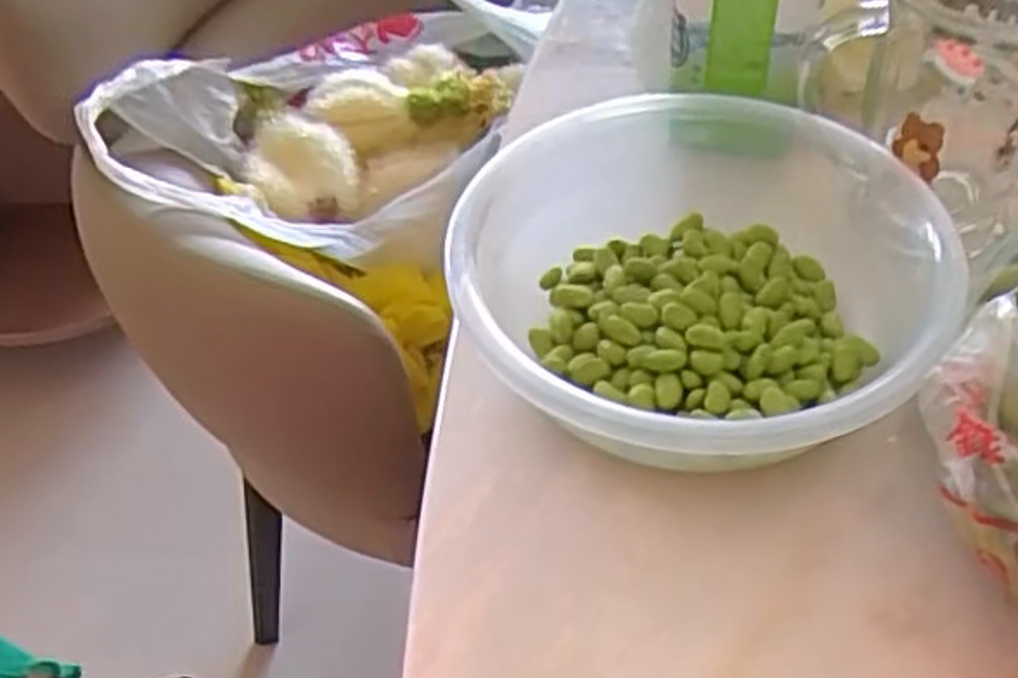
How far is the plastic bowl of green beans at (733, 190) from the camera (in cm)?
41.1
